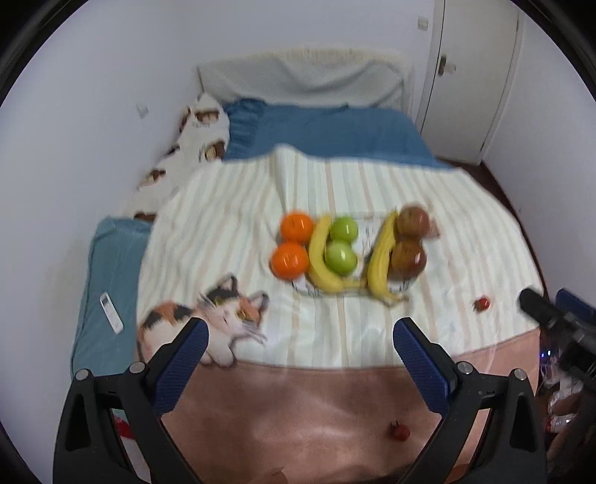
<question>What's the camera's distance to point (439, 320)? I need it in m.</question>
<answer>Its depth is about 0.352 m.</answer>
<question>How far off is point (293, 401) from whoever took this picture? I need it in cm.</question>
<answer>Roughly 29.6 cm from the viewpoint.</answer>
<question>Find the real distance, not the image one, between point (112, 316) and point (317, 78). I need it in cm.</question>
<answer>Best guess: 181.0 cm.</answer>
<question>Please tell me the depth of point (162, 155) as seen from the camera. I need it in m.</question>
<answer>It's about 1.098 m away.</answer>
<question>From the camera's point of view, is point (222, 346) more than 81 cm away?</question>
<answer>Nope.</answer>
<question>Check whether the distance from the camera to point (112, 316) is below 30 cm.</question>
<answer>Nope.</answer>
